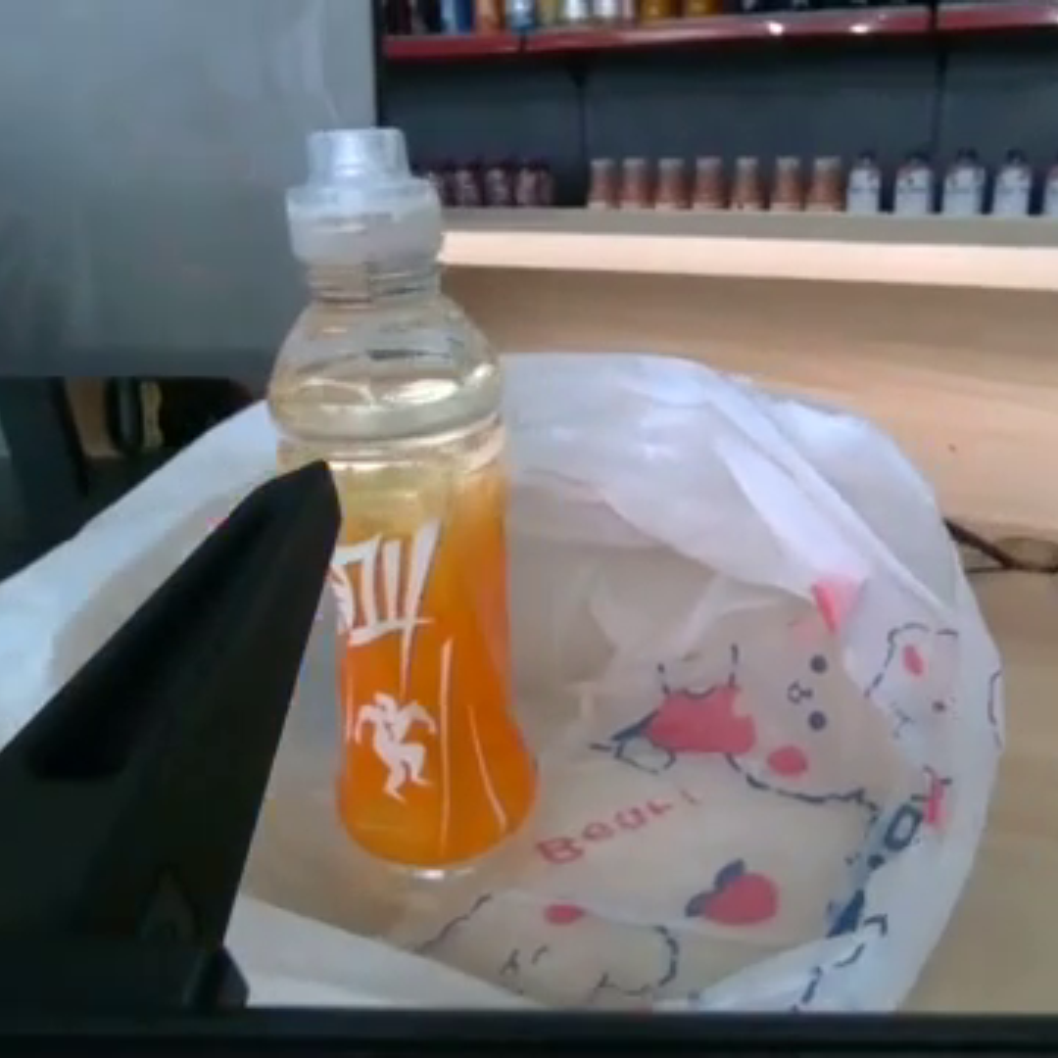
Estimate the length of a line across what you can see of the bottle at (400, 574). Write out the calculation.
True size: about 22.8 cm
Edges: (362, 131), (427, 874)
Apparent size = sqrt((427 - 362)^2 + (874 - 131)^2) = 746 px
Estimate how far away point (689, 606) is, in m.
0.42
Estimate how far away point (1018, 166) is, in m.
1.70
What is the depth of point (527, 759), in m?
0.33
